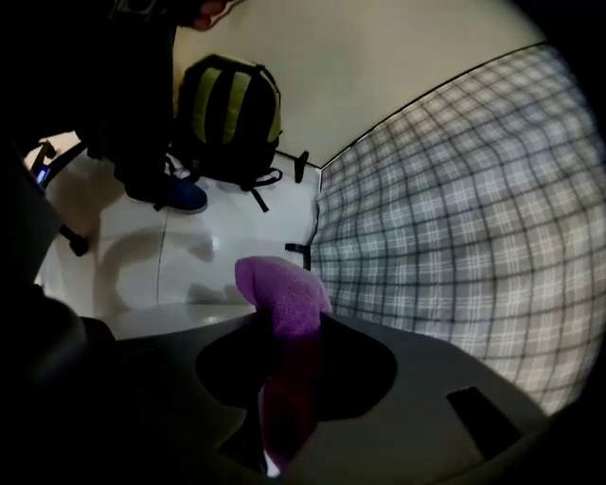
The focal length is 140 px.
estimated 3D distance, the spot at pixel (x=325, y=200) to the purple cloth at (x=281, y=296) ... 24 inches.
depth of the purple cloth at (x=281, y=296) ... 3 inches.
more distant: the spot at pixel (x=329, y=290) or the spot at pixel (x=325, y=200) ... The spot at pixel (x=325, y=200).
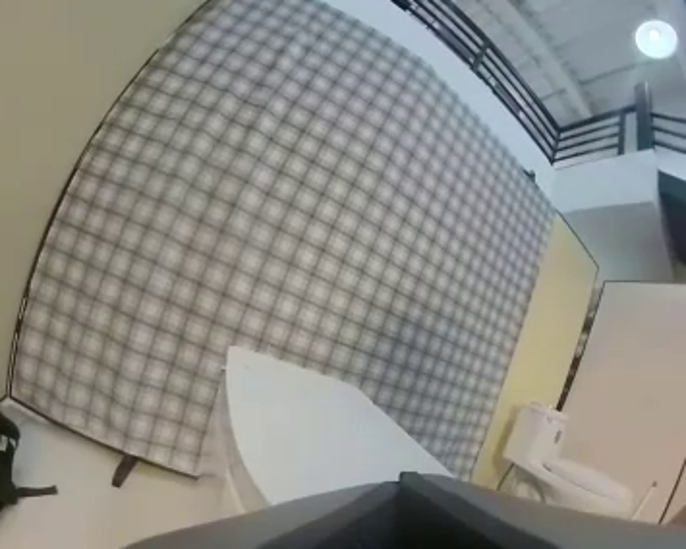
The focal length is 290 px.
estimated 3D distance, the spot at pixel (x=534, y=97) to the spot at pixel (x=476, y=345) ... 131 inches.
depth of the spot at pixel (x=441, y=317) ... 45 inches.
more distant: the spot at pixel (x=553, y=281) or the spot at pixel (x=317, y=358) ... The spot at pixel (x=553, y=281).
